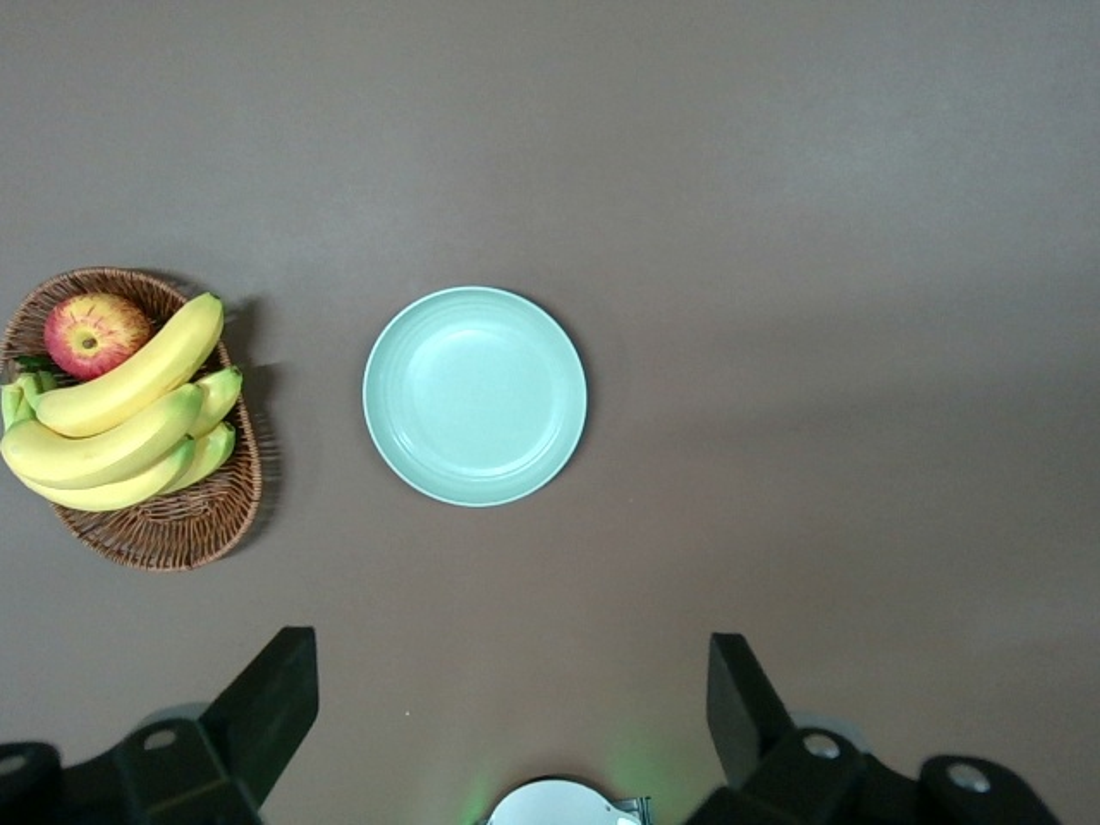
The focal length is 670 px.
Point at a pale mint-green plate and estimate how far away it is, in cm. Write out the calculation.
Location: (475, 396)
Opposite edges: (363, 397), (585, 397)
Size in the image = 585 - 363 = 222 px
Real size ~ 19.7 cm
Depth = focal length * real size / size in the image = 670 * 19.7 / 222 = 59.5 cm
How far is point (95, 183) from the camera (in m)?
0.571
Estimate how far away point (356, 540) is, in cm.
64.4
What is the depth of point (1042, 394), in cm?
61.6
